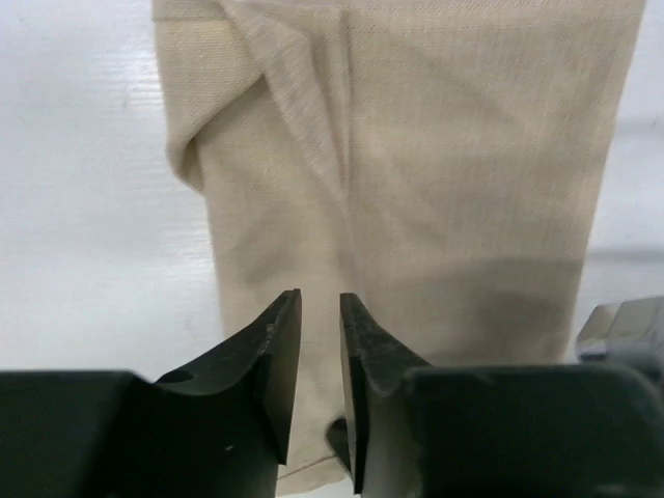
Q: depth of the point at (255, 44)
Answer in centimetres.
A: 16.1
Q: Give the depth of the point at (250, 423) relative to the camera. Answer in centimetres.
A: 6.3
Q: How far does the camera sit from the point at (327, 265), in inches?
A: 7.8
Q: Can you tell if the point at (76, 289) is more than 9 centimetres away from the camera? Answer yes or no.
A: yes
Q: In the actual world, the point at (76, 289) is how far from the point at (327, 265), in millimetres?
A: 138
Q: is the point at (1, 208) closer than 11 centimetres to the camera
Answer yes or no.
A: no
